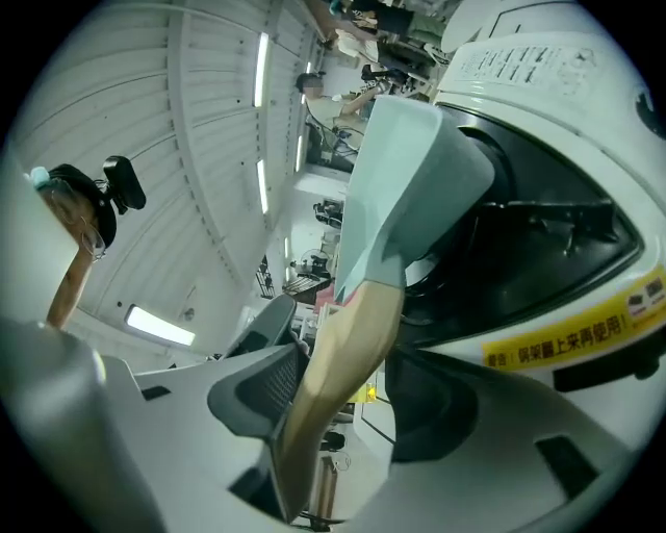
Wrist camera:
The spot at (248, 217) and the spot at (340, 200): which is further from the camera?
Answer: spot at (340, 200)
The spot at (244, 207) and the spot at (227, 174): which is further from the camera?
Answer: spot at (244, 207)
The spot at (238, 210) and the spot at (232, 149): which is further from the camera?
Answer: spot at (238, 210)
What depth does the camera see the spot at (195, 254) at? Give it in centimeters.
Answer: 224
